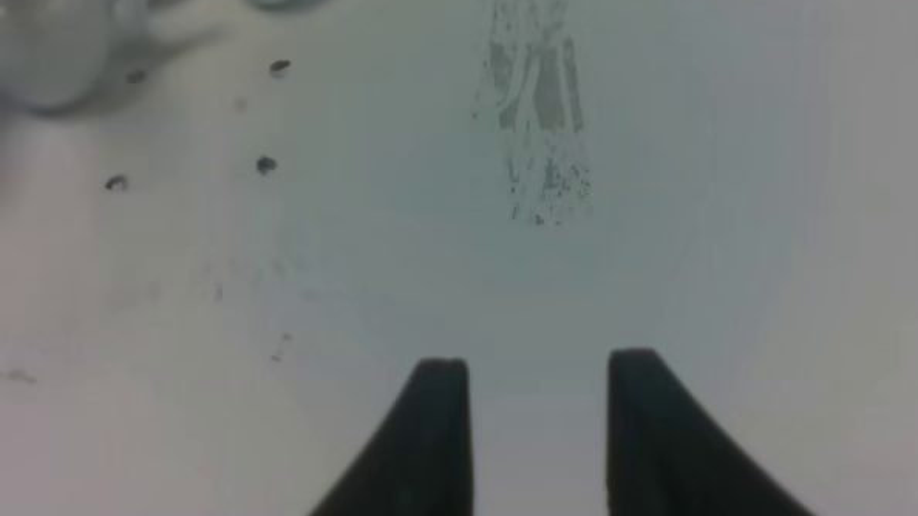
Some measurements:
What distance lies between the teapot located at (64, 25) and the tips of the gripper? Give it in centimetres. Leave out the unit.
43.3
